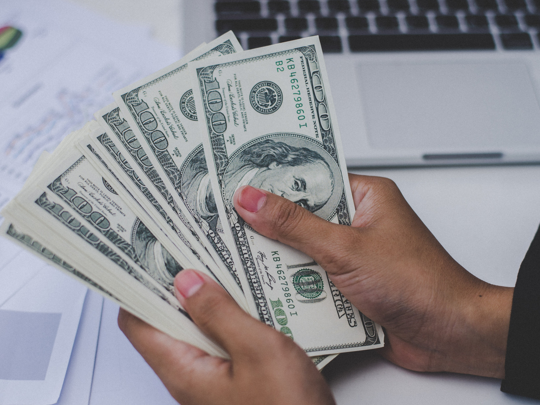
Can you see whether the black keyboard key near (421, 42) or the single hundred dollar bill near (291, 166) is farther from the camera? the black keyboard key
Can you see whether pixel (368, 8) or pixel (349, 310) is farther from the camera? pixel (368, 8)
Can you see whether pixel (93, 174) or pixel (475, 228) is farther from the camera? pixel (475, 228)
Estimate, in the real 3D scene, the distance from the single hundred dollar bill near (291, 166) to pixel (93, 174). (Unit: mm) approximately 99mm
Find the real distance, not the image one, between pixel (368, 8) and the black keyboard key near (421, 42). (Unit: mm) approximately 43mm
